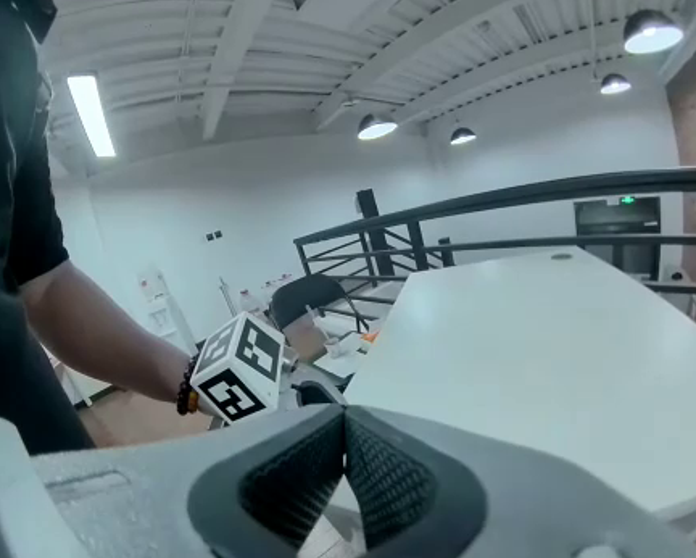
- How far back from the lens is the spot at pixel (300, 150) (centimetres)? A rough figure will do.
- approximately 374 centimetres
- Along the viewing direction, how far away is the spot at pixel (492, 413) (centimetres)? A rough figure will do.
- approximately 26 centimetres
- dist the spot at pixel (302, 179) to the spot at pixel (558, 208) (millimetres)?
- approximately 4821 millimetres
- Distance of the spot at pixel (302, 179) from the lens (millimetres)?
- approximately 3794 millimetres
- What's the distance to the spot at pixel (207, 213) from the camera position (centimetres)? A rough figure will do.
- approximately 307 centimetres
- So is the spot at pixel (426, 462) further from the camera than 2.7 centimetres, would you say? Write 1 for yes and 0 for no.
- 1
